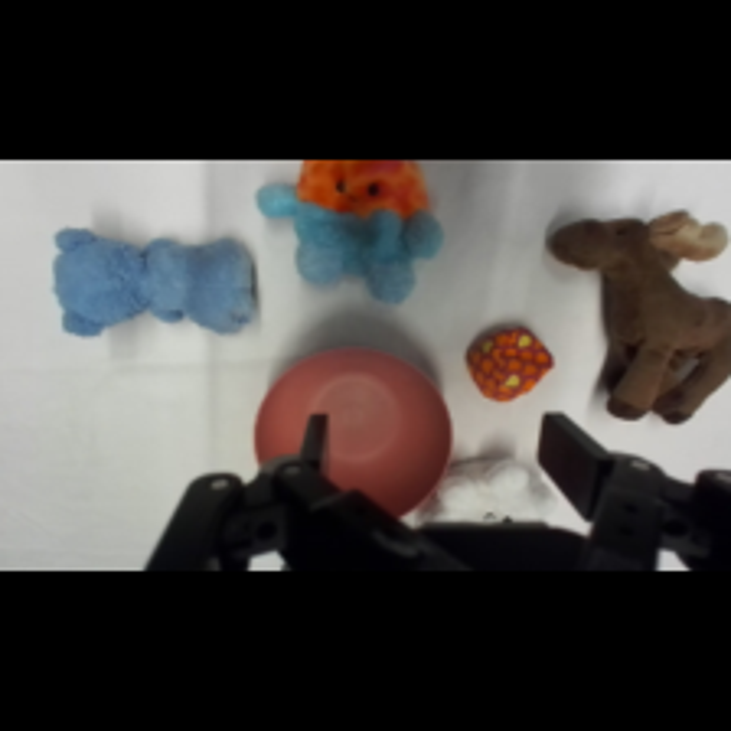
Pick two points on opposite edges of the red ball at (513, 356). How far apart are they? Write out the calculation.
True span ≈ 7.1 cm
Endpoints: (474, 383), (539, 339)
Span in pixels = √((539 − 474)² + (383 − 339)²) = 78 px
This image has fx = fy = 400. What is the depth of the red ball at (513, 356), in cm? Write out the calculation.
Depth = focal length × true span / span in pixels = 400 × 7.1 / 78 = 36.4 cm
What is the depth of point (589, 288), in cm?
37.5
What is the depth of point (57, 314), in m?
0.380
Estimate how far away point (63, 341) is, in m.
0.387
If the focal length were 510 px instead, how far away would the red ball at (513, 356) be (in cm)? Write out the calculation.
Depth = focal length × true span / span in pixels = 510 × 7.1 / 78 = 46.4 cm
